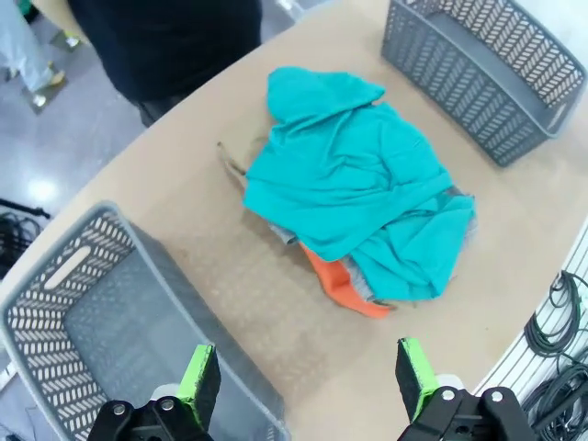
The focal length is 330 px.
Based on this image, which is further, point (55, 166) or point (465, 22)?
point (55, 166)

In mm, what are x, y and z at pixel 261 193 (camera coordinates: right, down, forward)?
(-38, -43, 337)

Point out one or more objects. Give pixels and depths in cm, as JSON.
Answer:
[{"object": "teal garment", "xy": [358, 184], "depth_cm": 31.2}, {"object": "grey floor", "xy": [82, 129], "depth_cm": 139.8}, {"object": "table", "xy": [275, 321], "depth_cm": 39.8}]

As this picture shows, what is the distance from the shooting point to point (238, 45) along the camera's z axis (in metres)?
0.554

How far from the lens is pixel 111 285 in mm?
397

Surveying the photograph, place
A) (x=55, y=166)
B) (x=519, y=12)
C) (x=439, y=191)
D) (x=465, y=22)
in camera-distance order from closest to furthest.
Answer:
(x=439, y=191)
(x=519, y=12)
(x=465, y=22)
(x=55, y=166)

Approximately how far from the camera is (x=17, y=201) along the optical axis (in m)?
1.323

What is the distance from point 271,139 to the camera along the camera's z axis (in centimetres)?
32.9

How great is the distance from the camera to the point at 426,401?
0.090 meters

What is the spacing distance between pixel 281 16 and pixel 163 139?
1465mm

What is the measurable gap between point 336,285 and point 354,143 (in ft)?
0.537

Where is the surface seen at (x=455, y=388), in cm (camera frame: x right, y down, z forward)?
(4.9, 4.8, 8.9)

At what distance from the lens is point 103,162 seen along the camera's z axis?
1357 millimetres

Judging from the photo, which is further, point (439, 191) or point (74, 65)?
point (74, 65)

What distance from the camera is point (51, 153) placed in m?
1.374

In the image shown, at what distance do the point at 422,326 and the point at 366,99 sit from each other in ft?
0.932

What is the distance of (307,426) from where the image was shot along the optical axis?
1.221 feet

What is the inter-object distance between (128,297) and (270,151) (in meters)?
0.266
